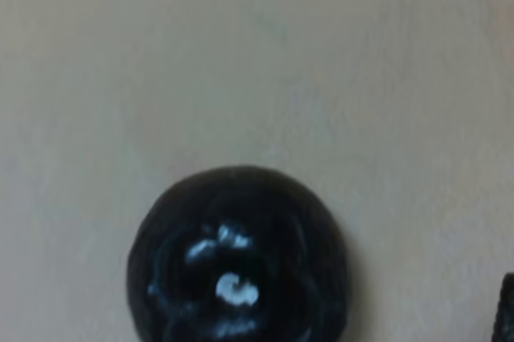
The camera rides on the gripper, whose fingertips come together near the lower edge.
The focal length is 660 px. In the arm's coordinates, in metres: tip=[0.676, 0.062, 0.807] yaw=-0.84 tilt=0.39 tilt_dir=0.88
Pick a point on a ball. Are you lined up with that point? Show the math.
Ball: pixel (239, 281)
Where the gripper would land: (246, 292)
Error right in the image: about -0.002 m
Error up in the image: about 0.003 m
Image right, in the arm's axes = (cos(yaw), sin(yaw)) = (cos(-0.84), sin(-0.84)) = (0.667, -0.745)
Image up, in the arm's axes = (-sin(yaw), cos(yaw)) = (0.745, 0.667)
Move = error right * image right + error up * image up = -0.002 * (0.667, -0.745) + 0.003 * (0.745, 0.667) = (0.001, 0.003) m
New position = tip + move = (0.676, 0.062) + (0.001, 0.003) = (0.677, 0.065) m
Distance to move = sqrt(0.001^2 + 0.003^2) = 0.003 m
Lined up (within 0.02 m)? 0.003 < 0.02, so yes
